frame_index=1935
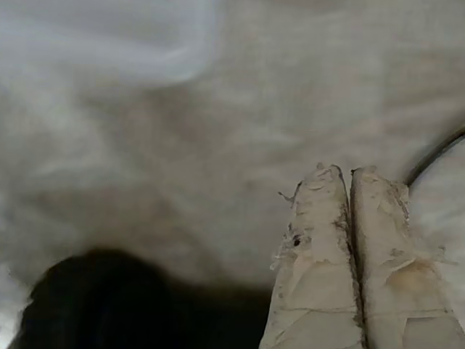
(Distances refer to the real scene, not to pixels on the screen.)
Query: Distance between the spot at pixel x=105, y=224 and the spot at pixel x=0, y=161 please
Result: About 3.3 in
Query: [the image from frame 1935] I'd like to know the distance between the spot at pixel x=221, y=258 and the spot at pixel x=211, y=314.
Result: About 4.5 in
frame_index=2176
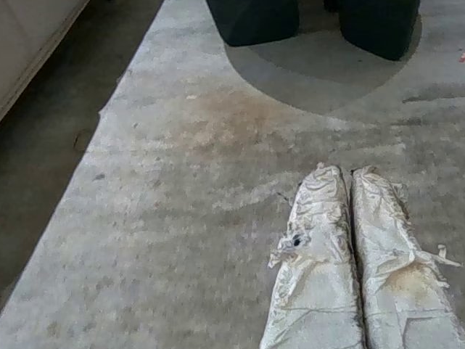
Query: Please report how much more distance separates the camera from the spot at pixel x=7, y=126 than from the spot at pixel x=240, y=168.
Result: About 11.1 in
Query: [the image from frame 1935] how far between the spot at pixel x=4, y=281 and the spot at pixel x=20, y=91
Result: About 12.6 in
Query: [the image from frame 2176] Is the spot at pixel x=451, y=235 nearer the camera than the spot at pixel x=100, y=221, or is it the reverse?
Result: The spot at pixel x=451, y=235
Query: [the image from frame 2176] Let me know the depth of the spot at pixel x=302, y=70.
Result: About 51.8 in
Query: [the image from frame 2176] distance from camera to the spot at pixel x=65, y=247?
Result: About 39.0 in
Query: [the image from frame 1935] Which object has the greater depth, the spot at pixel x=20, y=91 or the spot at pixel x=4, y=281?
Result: The spot at pixel x=4, y=281
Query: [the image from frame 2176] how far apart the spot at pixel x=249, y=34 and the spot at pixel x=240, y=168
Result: About 21.5 in
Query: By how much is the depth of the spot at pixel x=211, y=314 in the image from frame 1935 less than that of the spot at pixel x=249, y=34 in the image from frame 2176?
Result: 37.7 in
